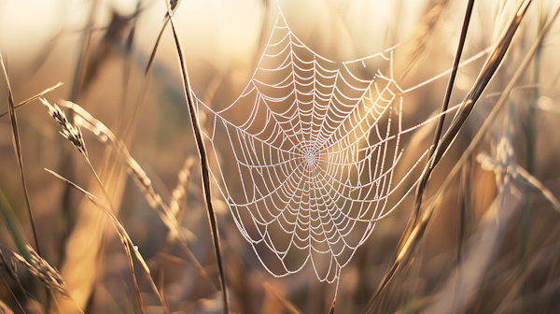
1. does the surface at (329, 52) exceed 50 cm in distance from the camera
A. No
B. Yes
A.
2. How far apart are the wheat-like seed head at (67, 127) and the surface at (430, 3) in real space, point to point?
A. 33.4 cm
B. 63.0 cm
A.
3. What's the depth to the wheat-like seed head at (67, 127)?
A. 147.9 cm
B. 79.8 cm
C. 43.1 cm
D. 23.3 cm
D.
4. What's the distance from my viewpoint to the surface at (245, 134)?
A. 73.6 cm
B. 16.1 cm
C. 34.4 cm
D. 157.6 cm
C.
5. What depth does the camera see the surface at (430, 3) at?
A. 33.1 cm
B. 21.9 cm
A.
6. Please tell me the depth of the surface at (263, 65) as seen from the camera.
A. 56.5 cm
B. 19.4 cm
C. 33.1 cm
C.
